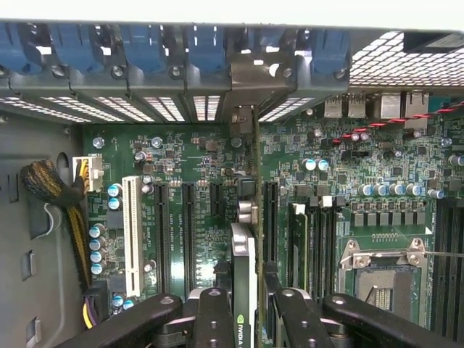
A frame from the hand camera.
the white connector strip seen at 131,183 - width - 0.013 meters.
